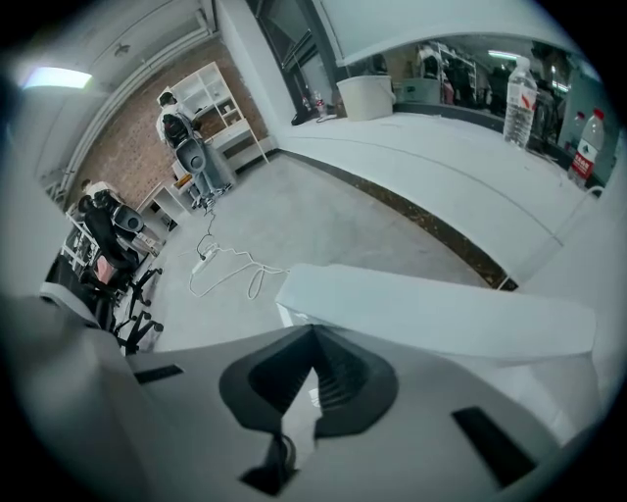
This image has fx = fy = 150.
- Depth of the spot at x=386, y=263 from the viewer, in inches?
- 20.5 in
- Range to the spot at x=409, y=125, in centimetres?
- 35.1 cm
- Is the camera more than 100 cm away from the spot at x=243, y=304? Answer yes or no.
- No
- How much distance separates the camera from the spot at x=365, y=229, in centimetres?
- 64.8 cm
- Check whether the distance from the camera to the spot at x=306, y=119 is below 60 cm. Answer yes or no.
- No
